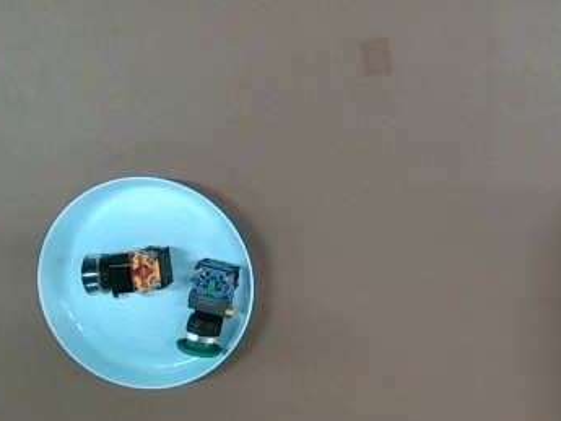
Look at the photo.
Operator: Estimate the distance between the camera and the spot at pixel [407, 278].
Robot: Close to 53.8 cm.
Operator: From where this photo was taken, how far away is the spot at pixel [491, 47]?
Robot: The depth is 50.3 cm.
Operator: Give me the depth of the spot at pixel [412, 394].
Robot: It's about 55.0 cm away.
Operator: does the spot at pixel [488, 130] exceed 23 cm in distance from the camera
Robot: Yes.
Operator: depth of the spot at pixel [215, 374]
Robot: 57.6 cm or so.
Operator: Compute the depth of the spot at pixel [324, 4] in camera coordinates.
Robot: Estimated at 52.1 cm.
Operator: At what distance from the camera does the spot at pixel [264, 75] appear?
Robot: Around 53.6 cm.
